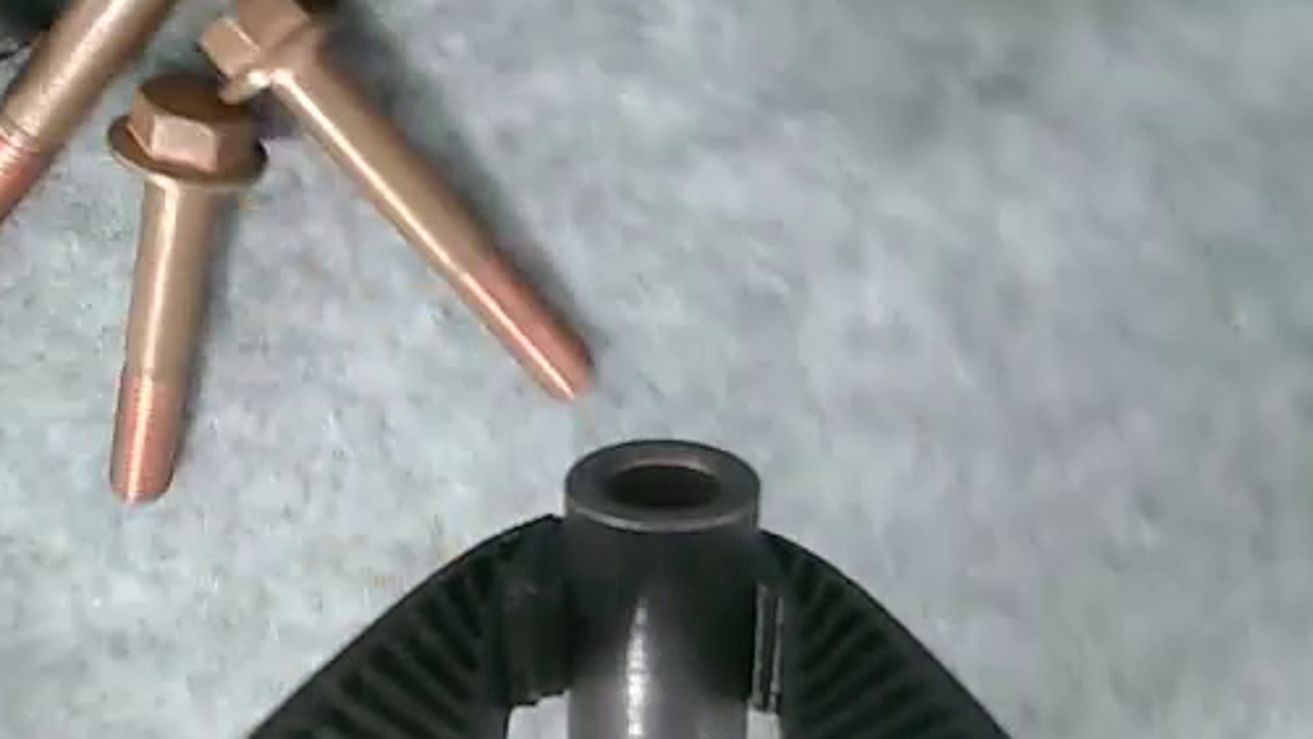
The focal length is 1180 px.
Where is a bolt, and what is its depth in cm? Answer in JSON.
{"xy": [266, 45], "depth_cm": 15.4}
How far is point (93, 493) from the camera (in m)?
0.208
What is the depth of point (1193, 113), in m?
0.173
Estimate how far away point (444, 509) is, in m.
0.209
